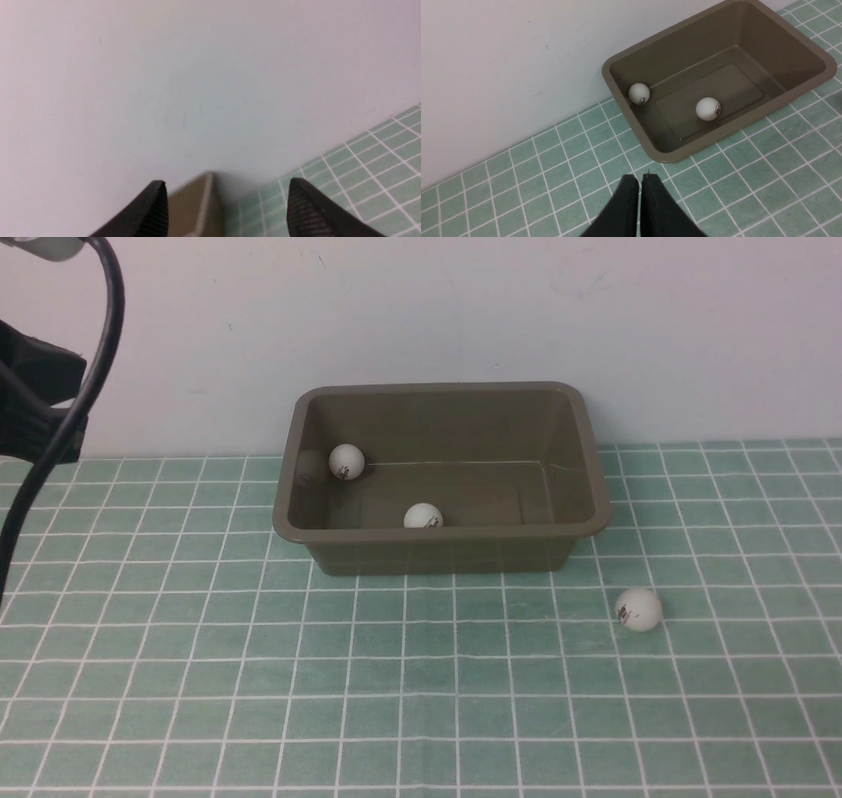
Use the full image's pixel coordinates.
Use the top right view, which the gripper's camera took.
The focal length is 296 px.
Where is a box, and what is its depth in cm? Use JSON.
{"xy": [671, 154], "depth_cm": 40.1}
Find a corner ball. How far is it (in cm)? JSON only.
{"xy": [639, 94], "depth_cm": 53.5}
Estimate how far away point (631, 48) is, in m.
0.518
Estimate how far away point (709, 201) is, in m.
0.446
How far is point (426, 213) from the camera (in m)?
0.524
